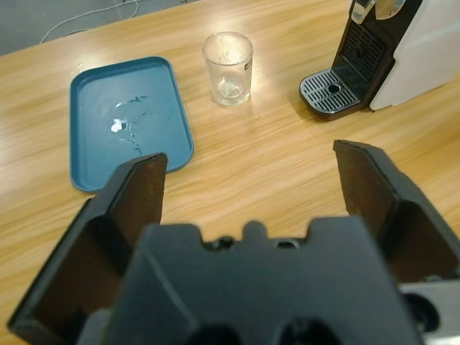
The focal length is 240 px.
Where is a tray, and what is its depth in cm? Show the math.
Position in the image: (127, 120)
Edge pixels: (69, 136), (183, 106)
Span in the image = √((183 - 69)² + (136 - 106)²) = 118 px
Physical span ≈ 17.5 cm
Distance from the camera = focal length · physical span / span in the image = 240 · 17.5 / 118 = 35.6 cm
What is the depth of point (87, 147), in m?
0.366
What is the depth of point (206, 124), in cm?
38.8
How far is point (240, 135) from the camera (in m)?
0.379
